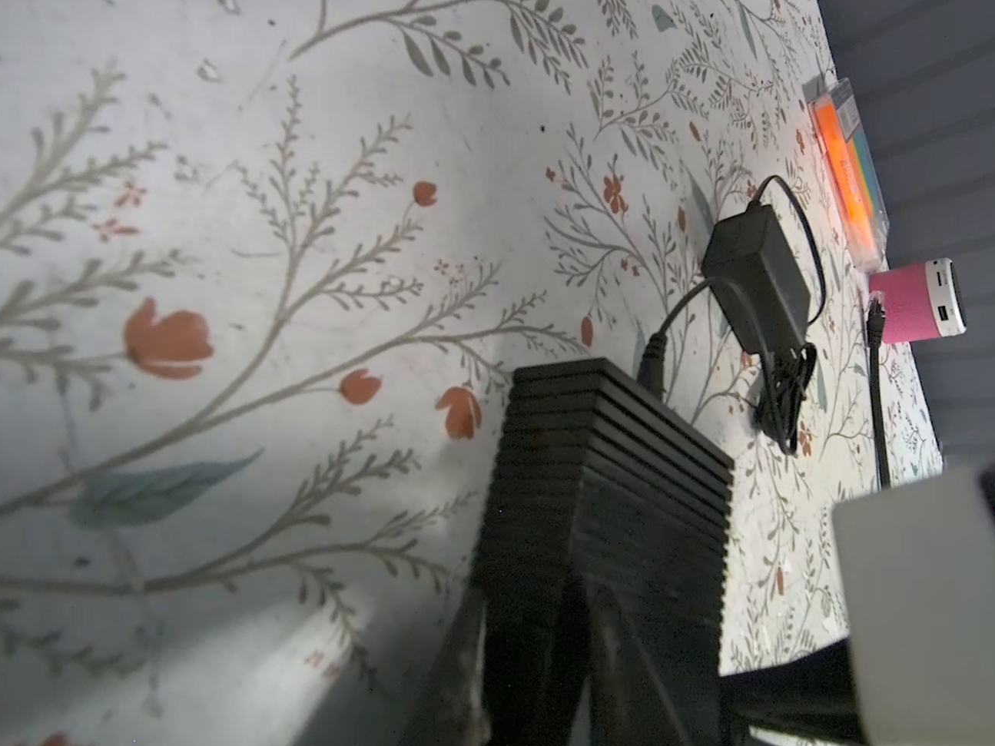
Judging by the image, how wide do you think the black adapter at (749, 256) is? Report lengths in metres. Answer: I'd say 0.037 metres.
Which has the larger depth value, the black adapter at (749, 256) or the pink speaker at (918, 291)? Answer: The pink speaker is the farther one.
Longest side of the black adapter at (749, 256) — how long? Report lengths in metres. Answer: It measures roughly 0.060 metres.
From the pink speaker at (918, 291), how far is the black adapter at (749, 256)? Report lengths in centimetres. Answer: approx 32.3 centimetres
